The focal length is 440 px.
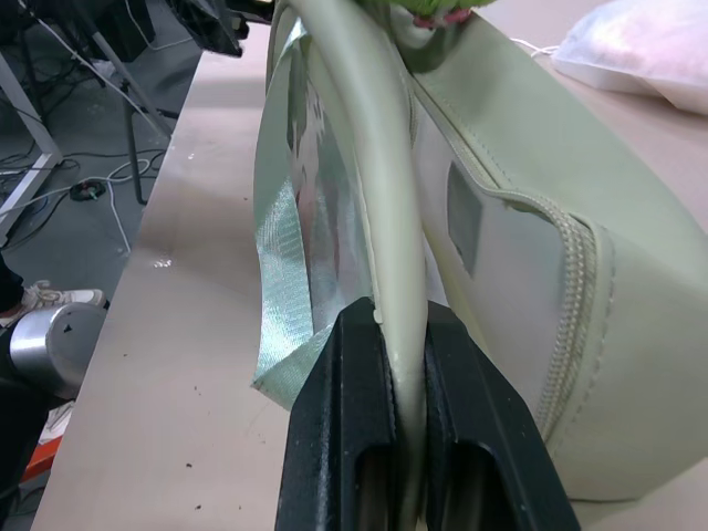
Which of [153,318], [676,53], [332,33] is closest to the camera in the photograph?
[332,33]

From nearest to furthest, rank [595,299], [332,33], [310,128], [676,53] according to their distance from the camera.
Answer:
[595,299] → [332,33] → [310,128] → [676,53]

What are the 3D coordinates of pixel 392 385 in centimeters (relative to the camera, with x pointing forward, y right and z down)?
(6.8, 0.7, 1.9)

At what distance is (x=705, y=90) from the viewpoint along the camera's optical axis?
15.50 inches

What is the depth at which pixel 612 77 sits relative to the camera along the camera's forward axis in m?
0.452

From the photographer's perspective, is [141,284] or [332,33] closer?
[332,33]

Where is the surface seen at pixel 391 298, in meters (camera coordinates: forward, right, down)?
(0.074, 0.007, 0.006)

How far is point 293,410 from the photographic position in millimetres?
63

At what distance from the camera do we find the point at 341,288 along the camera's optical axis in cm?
13.1

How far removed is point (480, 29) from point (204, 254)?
21.9 centimetres

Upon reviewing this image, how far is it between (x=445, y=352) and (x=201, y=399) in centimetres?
19.0

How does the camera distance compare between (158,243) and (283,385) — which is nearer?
(283,385)

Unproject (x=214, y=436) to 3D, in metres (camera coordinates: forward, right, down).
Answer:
(0.212, -0.065, 0.083)

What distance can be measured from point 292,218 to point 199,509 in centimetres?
13.4

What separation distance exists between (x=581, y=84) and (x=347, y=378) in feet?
1.770

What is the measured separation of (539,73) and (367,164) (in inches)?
3.65

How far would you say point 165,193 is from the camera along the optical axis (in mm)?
340

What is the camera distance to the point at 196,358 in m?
0.241

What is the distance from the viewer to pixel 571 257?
69mm

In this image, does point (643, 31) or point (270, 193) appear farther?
point (643, 31)

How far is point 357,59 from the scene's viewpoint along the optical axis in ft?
0.306

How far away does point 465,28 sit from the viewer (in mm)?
151
